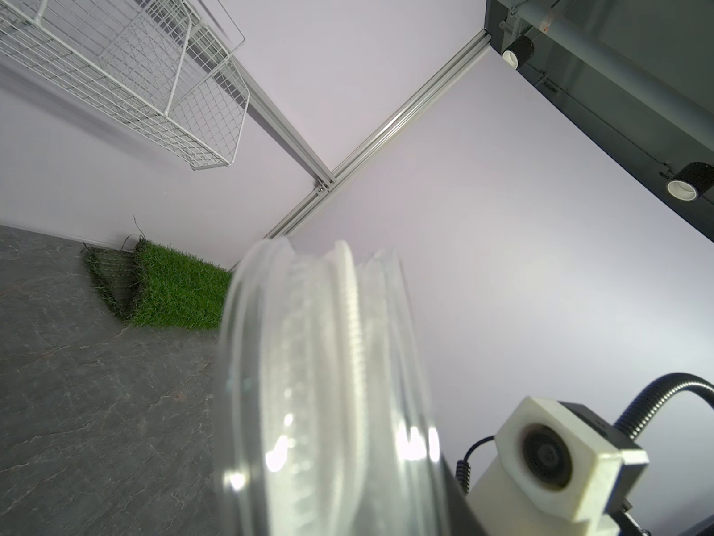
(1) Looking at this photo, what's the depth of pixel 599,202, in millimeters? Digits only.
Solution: 707
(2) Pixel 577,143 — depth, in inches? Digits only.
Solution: 29.1
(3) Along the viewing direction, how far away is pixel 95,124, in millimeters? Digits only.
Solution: 438
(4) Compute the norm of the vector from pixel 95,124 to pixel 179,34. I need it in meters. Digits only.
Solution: 0.180
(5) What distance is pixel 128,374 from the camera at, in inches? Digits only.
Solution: 17.3
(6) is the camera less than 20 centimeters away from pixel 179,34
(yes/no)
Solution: no
